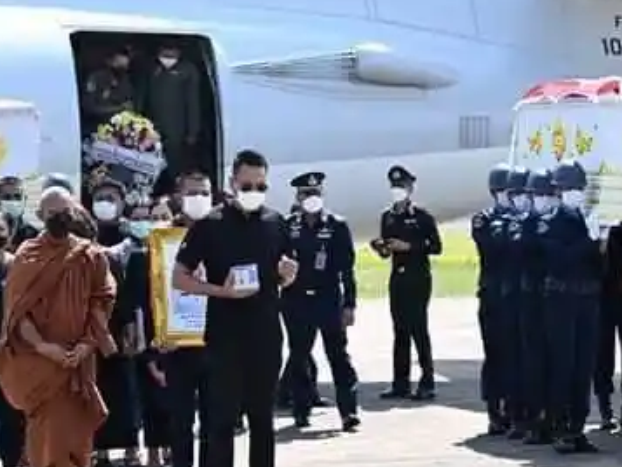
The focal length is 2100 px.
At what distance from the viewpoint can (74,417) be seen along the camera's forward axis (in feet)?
32.7

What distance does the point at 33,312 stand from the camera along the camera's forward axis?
989 centimetres

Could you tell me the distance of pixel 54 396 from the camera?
9.91m

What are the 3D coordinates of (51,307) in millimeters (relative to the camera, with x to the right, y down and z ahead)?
(-1209, 343, 9884)

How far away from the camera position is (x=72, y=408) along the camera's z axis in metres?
9.95

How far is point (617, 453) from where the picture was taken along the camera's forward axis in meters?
12.7

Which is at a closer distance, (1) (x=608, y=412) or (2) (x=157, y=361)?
(2) (x=157, y=361)

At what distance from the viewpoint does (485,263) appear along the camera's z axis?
14.0 metres

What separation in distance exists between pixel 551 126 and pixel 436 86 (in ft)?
10.0

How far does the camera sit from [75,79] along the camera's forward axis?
16.1 metres

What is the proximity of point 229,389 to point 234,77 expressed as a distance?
714cm

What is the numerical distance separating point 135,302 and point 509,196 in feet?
10.0

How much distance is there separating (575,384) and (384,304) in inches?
716

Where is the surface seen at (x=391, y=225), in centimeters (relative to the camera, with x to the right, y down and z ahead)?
(58, -6, 1519)

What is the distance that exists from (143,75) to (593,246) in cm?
536

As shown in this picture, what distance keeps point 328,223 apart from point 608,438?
2405 mm

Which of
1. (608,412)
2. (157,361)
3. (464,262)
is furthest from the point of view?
(464,262)

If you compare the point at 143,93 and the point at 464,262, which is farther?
the point at 464,262

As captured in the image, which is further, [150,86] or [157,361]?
[150,86]

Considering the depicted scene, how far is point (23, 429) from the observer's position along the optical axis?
1177cm

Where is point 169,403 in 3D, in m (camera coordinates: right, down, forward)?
(-0.70, 0.84, 10.47)

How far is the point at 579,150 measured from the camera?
13.7m

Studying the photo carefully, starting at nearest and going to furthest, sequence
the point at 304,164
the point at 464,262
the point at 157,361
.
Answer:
the point at 157,361 → the point at 304,164 → the point at 464,262
